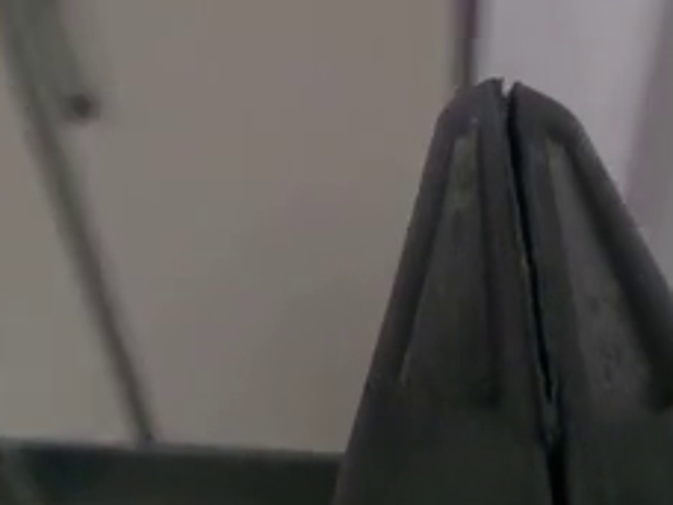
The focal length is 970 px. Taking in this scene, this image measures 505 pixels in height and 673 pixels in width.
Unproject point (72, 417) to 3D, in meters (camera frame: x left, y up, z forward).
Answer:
(0.234, -0.145, 0.908)

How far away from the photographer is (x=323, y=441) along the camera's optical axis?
0.895 metres

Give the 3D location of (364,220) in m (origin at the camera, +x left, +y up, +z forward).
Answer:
(-0.019, 0.023, 0.670)

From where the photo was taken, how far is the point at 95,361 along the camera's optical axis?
2.750ft

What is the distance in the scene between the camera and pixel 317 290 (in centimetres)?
73.4

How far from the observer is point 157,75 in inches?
23.50

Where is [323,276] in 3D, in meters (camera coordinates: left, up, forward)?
(0.009, -0.016, 0.720)

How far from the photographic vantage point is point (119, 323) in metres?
0.795

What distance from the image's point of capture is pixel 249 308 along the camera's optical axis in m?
0.762

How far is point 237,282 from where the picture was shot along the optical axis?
29.07 inches

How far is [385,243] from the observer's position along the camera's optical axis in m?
0.682

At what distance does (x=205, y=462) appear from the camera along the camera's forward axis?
3.193ft

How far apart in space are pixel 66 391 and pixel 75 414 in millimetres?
37
